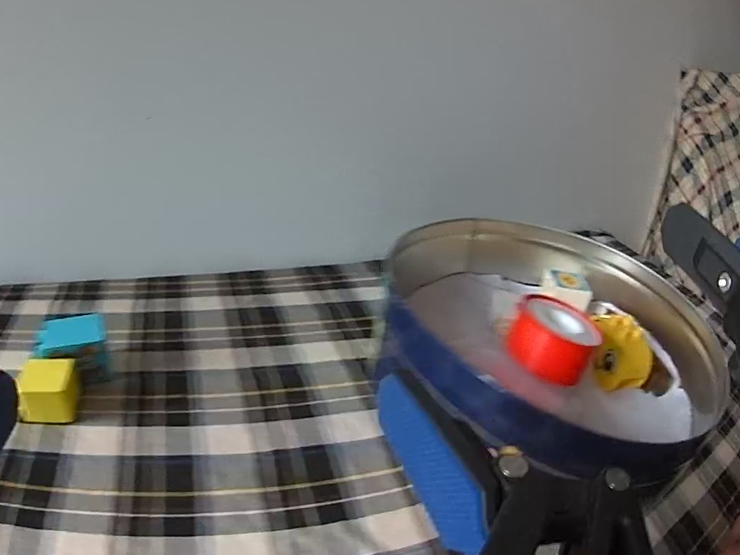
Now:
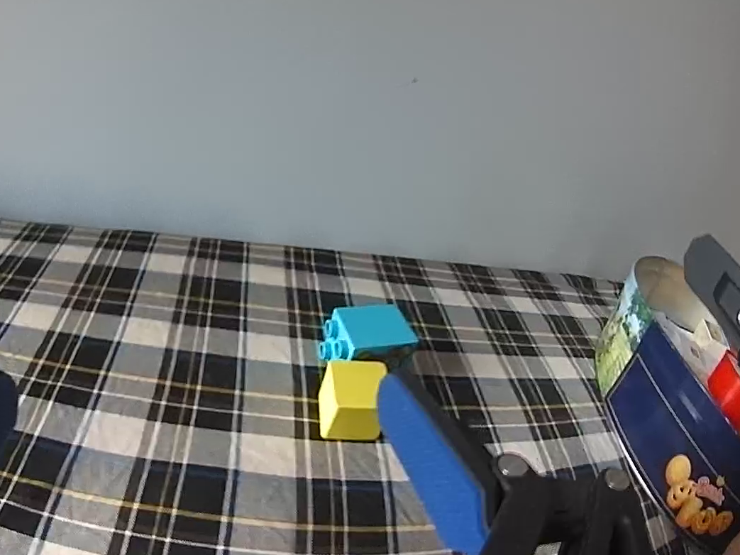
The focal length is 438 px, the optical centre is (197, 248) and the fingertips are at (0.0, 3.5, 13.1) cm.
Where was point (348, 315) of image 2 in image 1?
[56, 326]
